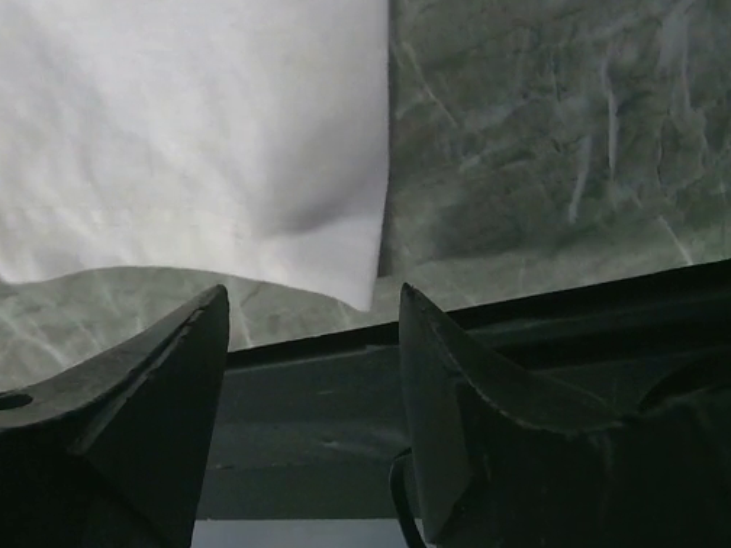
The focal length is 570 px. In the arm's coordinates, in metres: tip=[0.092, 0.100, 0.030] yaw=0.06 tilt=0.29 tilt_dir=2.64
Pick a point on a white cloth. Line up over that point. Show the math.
White cloth: pixel (112, 76)
Spot straight below the gripper: (332, 248)
Gap right in the picture ~ -0.056 m
Gap up in the picture ~ 0.047 m
Picture right, in the arm's axes = (cos(yaw), sin(yaw)) = (cos(0.06), sin(0.06)) = (0.998, 0.060)
Picture up, in the arm's axes = (-sin(yaw), cos(yaw)) = (-0.060, 0.998)
Move = gap right * picture right + gap up * picture up = -0.056 * (0.998, 0.060) + 0.047 * (-0.060, 0.998) = (-0.059, 0.044) m
Goal = tip + move = (0.092, 0.100) + (-0.059, 0.044) = (0.033, 0.144) m
Length of the move = sqrt((-0.059)**2 + 0.044**2) = 0.074 m
Lined up already (within 0.02 m)? 0.074 >= 0.02, so no
